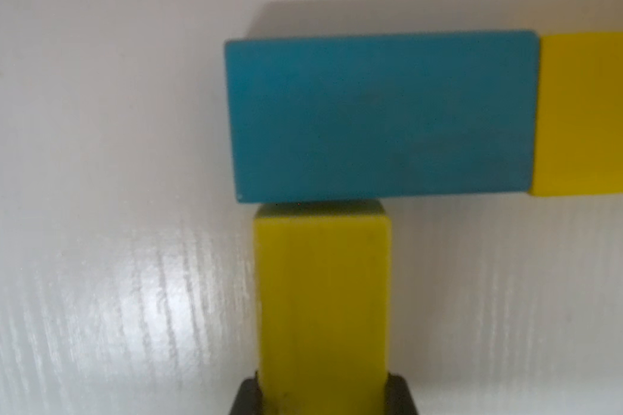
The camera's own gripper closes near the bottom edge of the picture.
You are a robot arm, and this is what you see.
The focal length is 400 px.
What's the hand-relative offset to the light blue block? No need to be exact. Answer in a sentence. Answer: I'd say 1 cm right, 6 cm up and 1 cm forward.
